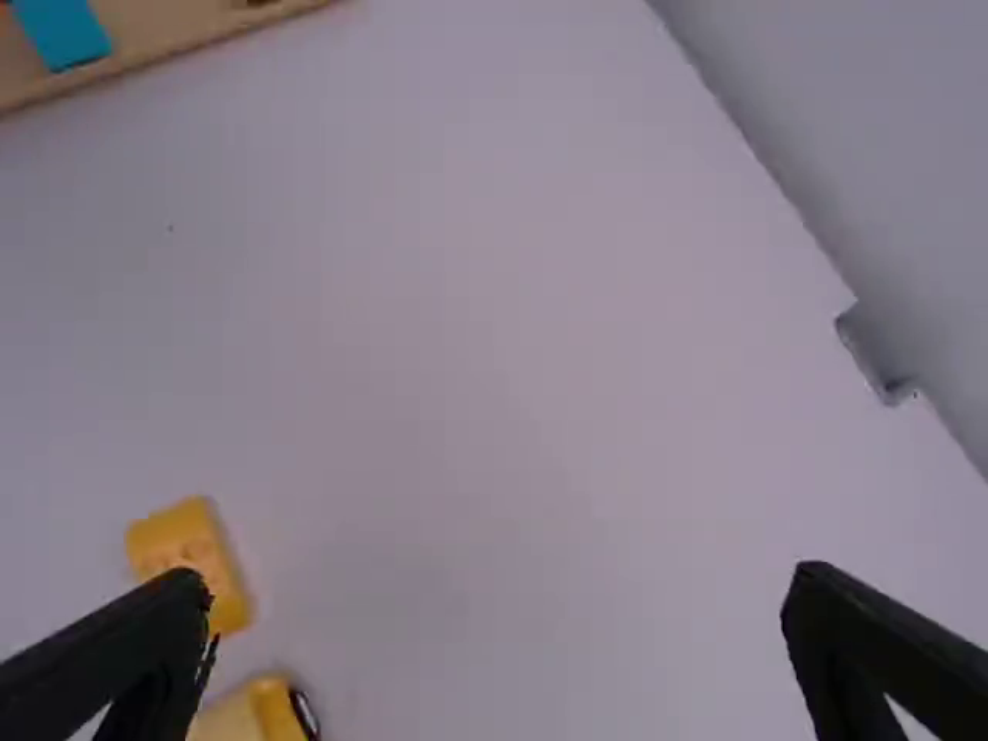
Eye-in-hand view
How far would my fingertips travel in a straight line to get to the bright-blue block?
Answer: The fingertips are 35.3 cm from the bright-blue block.
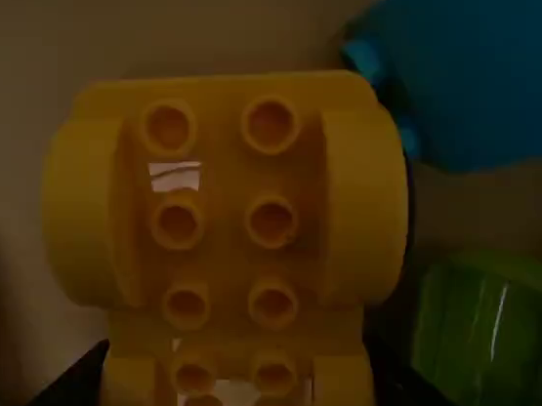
How far would my fingertips travel in a straight line to get to the yellow wheeled block seen at (x=226, y=212)?
Answer: The fingertips are 4.8 cm from the yellow wheeled block seen at (x=226, y=212).
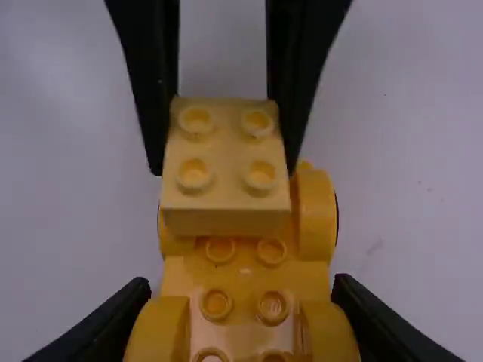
How far would my fingertips travel in a straight line to get to the pale-yellow square plastic block seen at (x=225, y=175)?
Answer: The fingertips are 4.3 cm from the pale-yellow square plastic block seen at (x=225, y=175).
